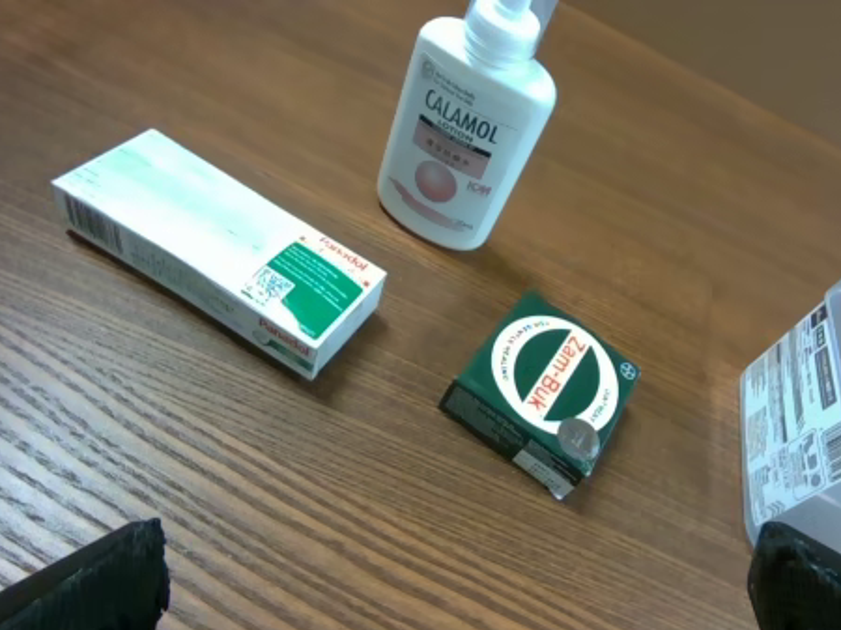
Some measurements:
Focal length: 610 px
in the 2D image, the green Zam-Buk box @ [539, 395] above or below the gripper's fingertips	above
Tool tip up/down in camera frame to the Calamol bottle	up
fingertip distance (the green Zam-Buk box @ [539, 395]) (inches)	5.8
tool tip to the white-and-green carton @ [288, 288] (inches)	6.1
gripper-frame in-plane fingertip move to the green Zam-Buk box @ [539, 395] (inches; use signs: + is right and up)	(1.2, -2.1)
